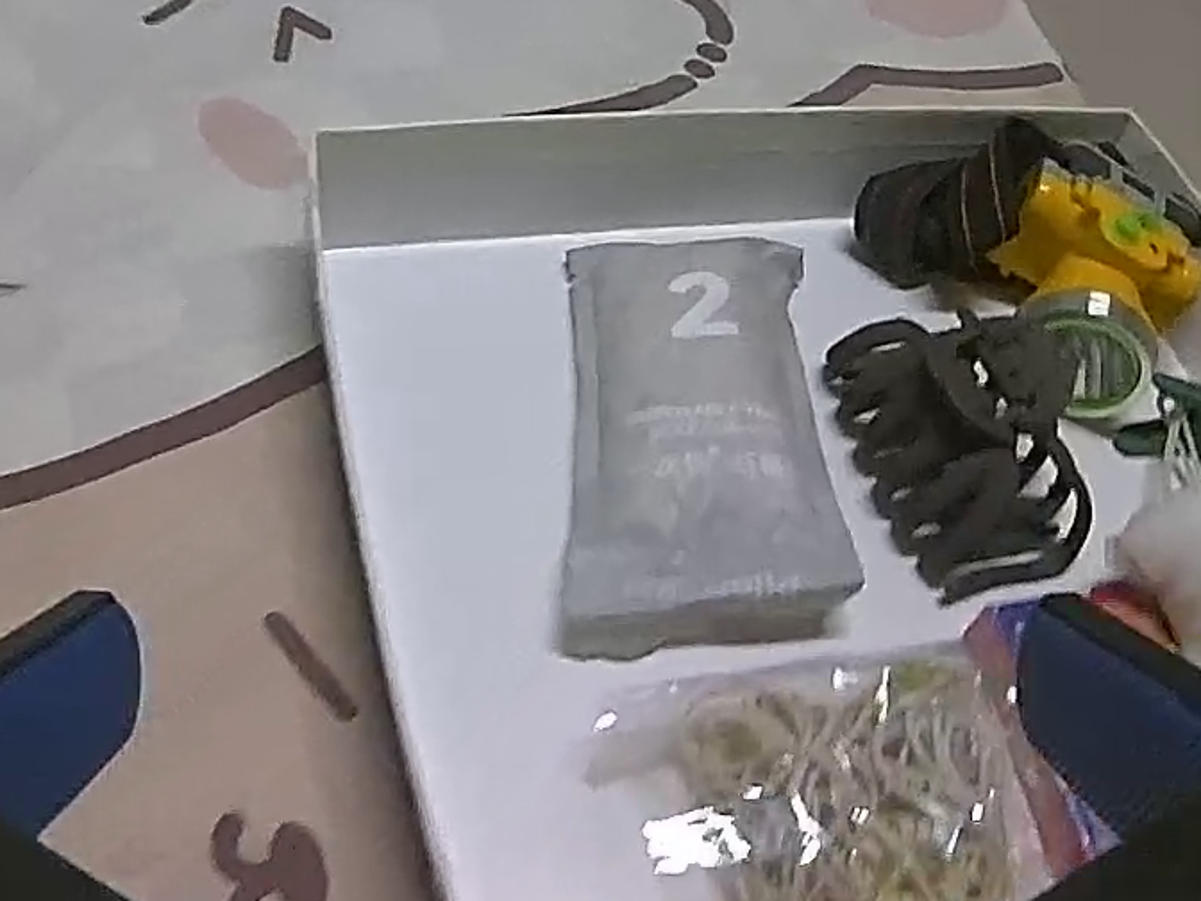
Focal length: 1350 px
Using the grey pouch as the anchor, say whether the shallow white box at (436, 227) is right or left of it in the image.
left
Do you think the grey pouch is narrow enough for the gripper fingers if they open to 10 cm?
yes
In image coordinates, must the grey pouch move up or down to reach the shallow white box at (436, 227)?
up
